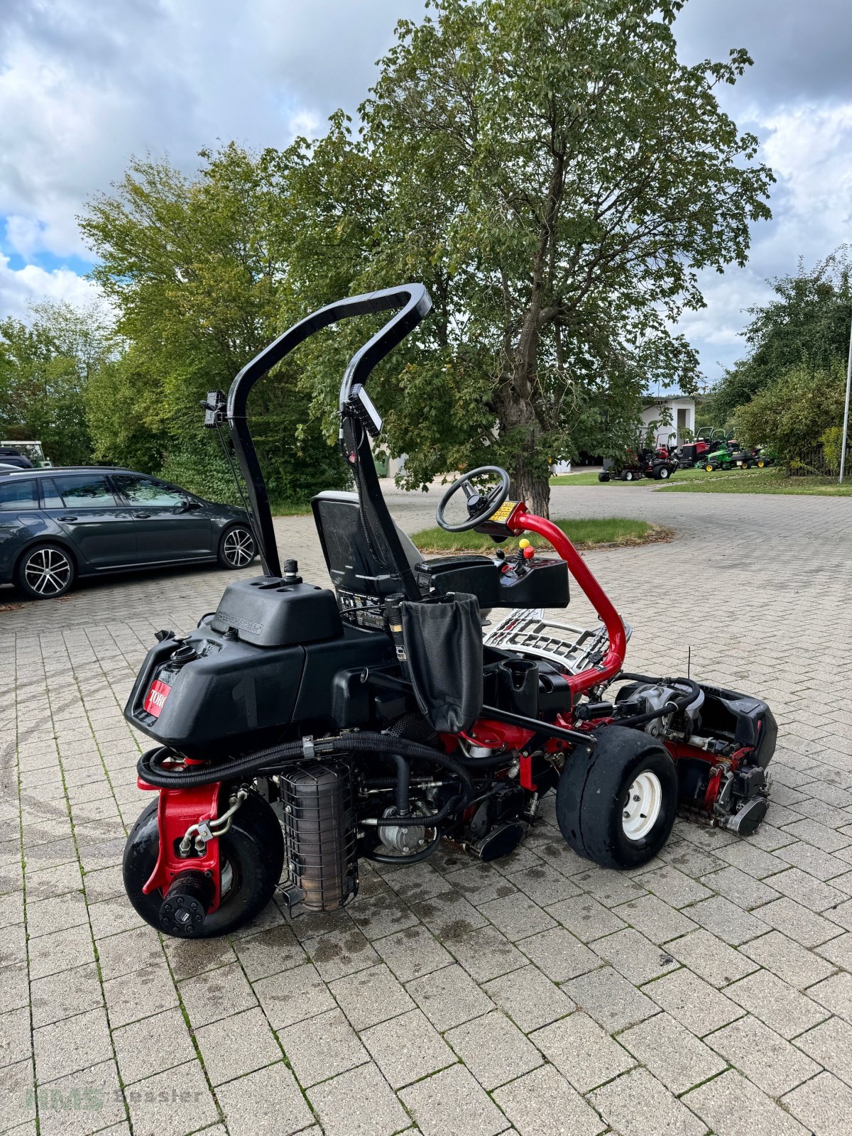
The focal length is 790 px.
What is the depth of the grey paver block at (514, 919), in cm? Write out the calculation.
Endpoints: (481, 907), (555, 925)
True size ≈ 28.4 cm
Size in pixels = sqrt((555 - 481)^2 + (925 - 907)^2) = 76 px
Depth = focal length * true size / size in pixels = 790 * 28.4 / 76 = 295.2 cm
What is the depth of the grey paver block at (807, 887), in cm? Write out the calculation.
Endpoints: (765, 880), (848, 898)
True size ≈ 32.9 cm
Size in pixels = sqrt((848 - 765)^2 + (898 - 880)^2) = 85 px
Depth = focal length * true size / size in pixels = 790 * 32.9 / 85 = 305.8 cm
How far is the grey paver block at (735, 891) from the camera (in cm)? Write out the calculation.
Endpoints: (702, 880), (778, 894)
True size ≈ 30.2 cm
Size in pixels = sqrt((778 - 702)^2 + (894 - 880)^2) = 77 px
Depth = focal length * true size / size in pixels = 790 * 30.2 / 77 = 309.8 cm
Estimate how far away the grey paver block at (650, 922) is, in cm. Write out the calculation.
Endpoints: (613, 911), (697, 925)
True size ≈ 31.0 cm
Size in pixels = sqrt((697 - 613)^2 + (925 - 911)^2) = 85 px
Depth = focal length * true size / size in pixels = 790 * 31.0 / 85 = 288.1 cm
